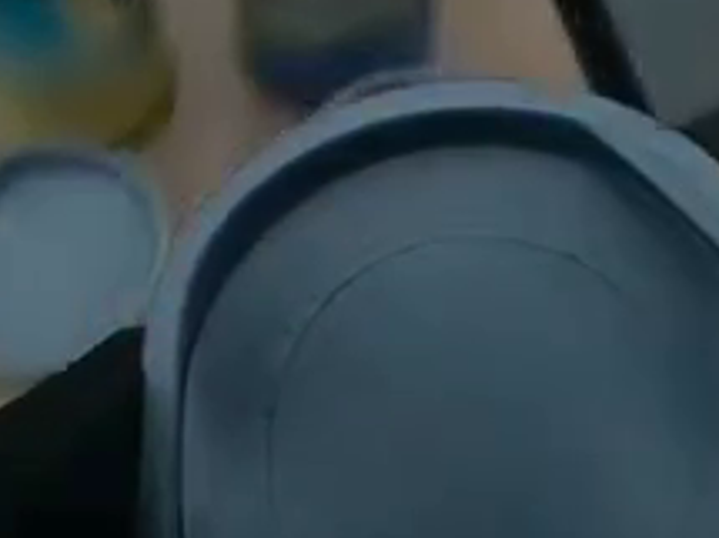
A string stretched from the surface at [386, 168] to the surface at [138, 489] would measure 1.5 inches.
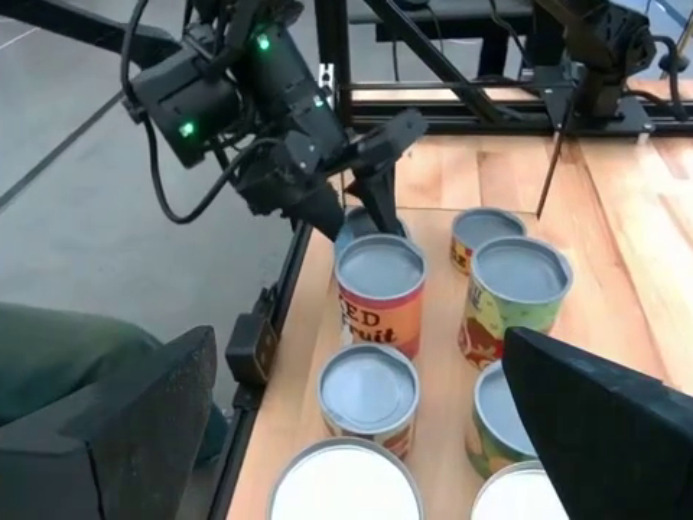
A string stretched from the surface at [6, 166] to the surface at [169, 395] would measure 112.8 inches.
